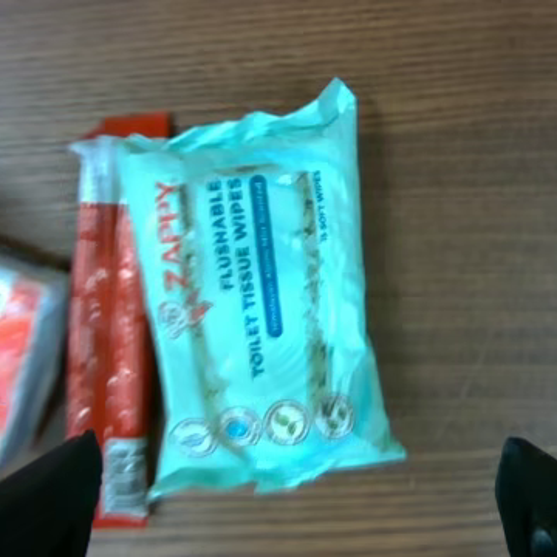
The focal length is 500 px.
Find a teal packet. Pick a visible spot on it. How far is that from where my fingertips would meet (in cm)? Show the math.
Where the fingertips would meet: pixel (297, 461), depth ≈ 9.5 cm
Teal packet: pixel (243, 186), depth ≈ 14.8 cm
Ahead = object depth − fingertip depth = 14.8 − 9.5 = 5.3 cm
Right of the fingertips ≈ -1.6 cm
Down from the fingertips ≈ -6.1 cm
Total distance = √(ahead² + right² + down²) = √(5.3² + (-1.6)² + (-6.1)²) = 8.2 cm
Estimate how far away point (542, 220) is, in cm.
17.7
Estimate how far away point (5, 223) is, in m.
0.19
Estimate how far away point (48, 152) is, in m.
0.18
